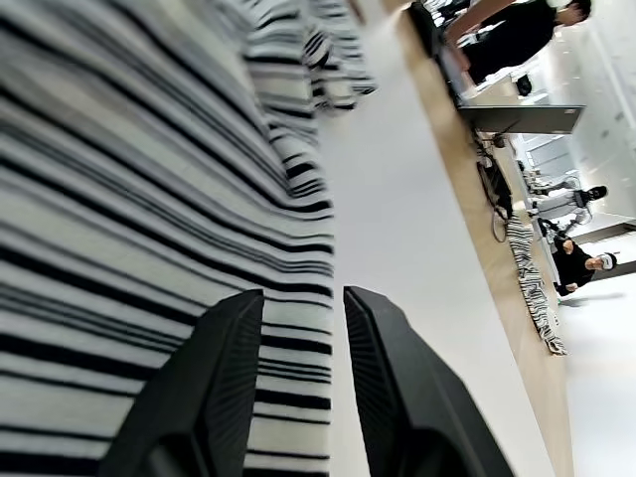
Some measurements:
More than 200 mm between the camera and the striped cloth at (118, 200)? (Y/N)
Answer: N
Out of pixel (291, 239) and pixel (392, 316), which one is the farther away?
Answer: pixel (291, 239)
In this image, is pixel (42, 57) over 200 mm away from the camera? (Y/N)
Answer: N
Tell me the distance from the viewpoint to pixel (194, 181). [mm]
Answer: 110
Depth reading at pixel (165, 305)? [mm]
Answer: 93
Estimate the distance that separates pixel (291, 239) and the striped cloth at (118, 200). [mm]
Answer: 67
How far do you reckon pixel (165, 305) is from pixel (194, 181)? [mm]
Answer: 46
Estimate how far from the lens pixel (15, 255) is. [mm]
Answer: 71
